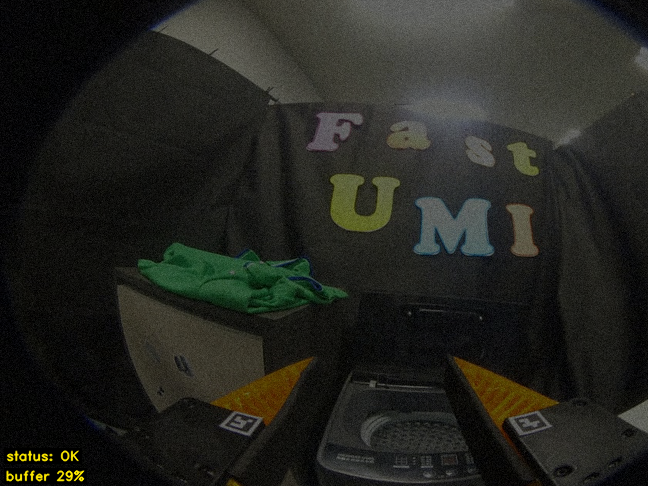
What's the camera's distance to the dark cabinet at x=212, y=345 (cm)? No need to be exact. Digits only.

27

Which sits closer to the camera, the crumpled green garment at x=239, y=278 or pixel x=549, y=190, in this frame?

crumpled green garment at x=239, y=278

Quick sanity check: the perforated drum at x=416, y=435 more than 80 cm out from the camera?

No.

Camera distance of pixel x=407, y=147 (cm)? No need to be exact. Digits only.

117

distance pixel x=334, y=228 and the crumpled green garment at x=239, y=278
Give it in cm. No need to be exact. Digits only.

85

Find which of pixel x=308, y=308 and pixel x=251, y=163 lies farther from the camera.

pixel x=251, y=163

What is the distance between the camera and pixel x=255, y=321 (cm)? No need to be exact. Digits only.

24

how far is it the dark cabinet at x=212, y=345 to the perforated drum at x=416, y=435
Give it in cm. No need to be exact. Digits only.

43

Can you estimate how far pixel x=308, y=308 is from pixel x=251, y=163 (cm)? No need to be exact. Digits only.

109

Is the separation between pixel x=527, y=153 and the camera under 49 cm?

No.

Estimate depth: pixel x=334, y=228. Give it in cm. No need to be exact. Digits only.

113

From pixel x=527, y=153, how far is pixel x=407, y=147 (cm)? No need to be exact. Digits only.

75

